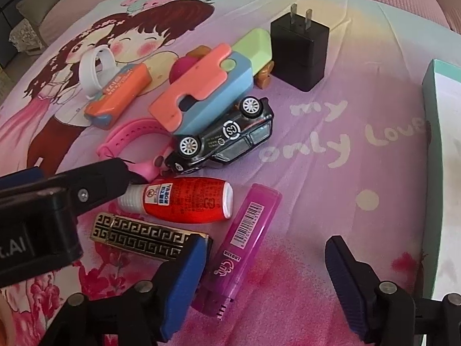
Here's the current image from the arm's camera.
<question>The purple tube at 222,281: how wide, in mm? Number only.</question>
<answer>18</answer>
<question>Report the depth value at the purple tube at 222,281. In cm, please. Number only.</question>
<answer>11.8</answer>
